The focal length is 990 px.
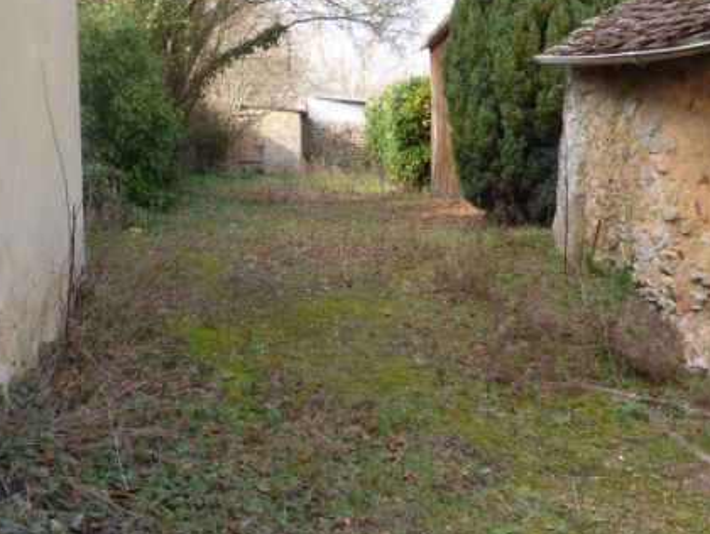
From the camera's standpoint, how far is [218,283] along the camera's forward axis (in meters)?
9.33

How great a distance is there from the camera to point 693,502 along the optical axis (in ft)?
16.1

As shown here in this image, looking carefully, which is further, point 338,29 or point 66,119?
point 338,29

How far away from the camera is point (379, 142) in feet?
76.0

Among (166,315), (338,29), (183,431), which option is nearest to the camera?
(183,431)

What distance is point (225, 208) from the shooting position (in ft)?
52.5

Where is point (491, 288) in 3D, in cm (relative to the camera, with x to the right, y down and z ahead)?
(119, 19, 884)

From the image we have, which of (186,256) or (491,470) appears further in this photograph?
(186,256)

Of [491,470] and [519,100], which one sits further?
[519,100]

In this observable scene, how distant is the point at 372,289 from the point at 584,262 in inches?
78.4

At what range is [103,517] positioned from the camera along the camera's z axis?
400 cm

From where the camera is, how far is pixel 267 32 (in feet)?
60.2

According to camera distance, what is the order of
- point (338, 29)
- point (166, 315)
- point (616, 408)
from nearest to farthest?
1. point (616, 408)
2. point (166, 315)
3. point (338, 29)

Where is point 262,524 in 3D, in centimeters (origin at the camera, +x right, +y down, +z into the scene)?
(-40, 112, 428)

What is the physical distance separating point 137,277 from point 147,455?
343cm

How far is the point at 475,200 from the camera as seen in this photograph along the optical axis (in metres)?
14.1

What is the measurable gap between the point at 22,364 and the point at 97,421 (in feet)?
2.52

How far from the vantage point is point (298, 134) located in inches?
1047

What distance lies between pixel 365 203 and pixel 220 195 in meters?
2.65

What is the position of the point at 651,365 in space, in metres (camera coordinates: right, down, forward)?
(2.00, 0.67, 6.89)

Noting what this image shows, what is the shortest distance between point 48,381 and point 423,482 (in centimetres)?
206

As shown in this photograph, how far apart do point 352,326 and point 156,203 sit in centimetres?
775

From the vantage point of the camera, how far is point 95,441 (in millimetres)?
4630
